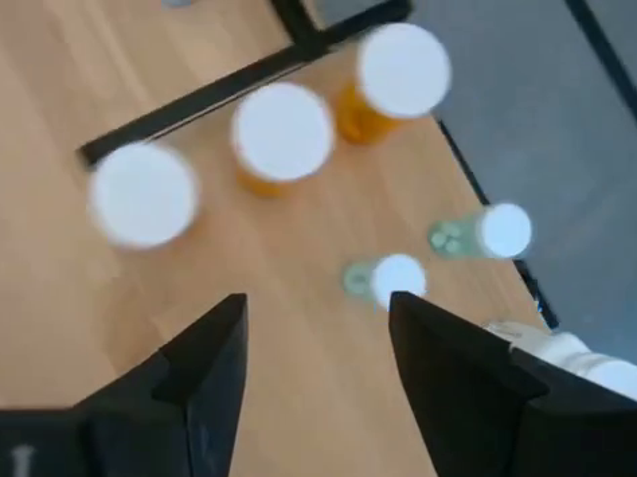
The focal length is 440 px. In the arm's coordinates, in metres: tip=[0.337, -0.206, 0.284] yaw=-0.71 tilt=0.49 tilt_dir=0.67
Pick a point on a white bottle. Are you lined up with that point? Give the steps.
White bottle: pixel (562, 352)
Where the gripper would land: (273, 300)
Offset right in the image ≈ 0.136 m
Offset up in the image ≈ -0.024 m
Image right, in the arm's axes = (cos(yaw), sin(yaw)) = (cos(-0.71), sin(-0.71)) = (0.758, -0.652)
Image up, in the arm's axes = (-sin(yaw), cos(yaw)) = (0.652, 0.758)
Move = offset right × image right + offset up × image up = 0.136 × (0.758, -0.652) + (-0.024) × (0.652, 0.758) = (0.087, -0.107) m
Target = tip + move = (0.337, -0.206) + (0.087, -0.107) = (0.424, -0.313) m
Distance to move = √(0.087² + (-0.107)²) = 0.138 m
Lined up (within 0.02 m)? 0.138 ≥ 0.02, so no
